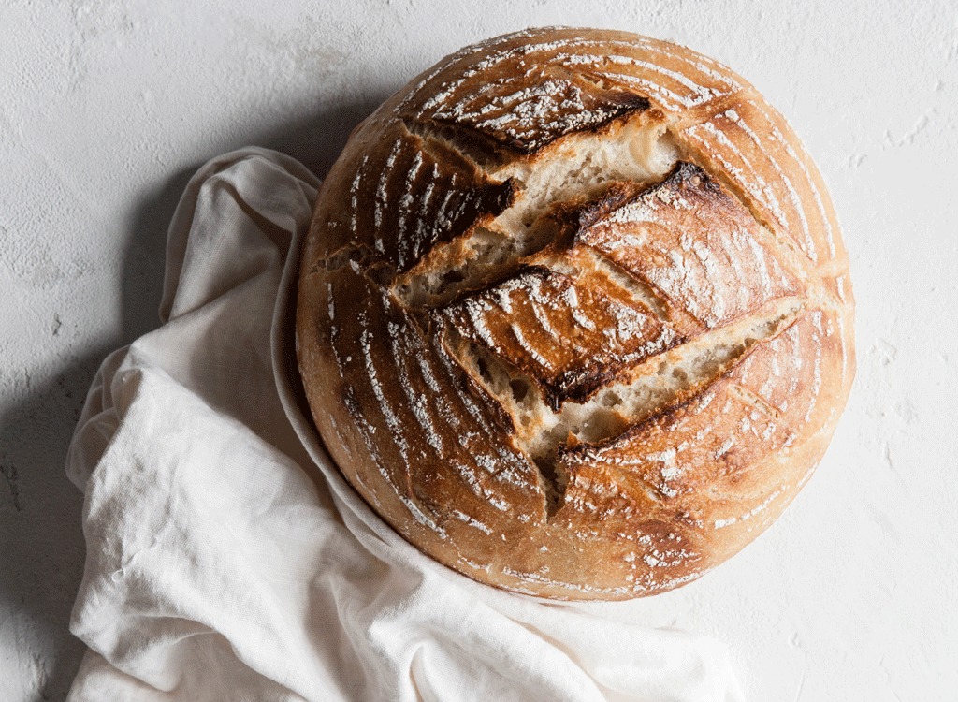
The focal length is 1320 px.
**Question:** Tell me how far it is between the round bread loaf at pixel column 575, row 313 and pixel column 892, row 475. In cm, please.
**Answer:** approx. 24.4cm

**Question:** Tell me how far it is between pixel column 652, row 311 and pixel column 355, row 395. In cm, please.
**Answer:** approx. 12.5cm

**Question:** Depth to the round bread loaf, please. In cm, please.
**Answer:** approx. 51.3cm

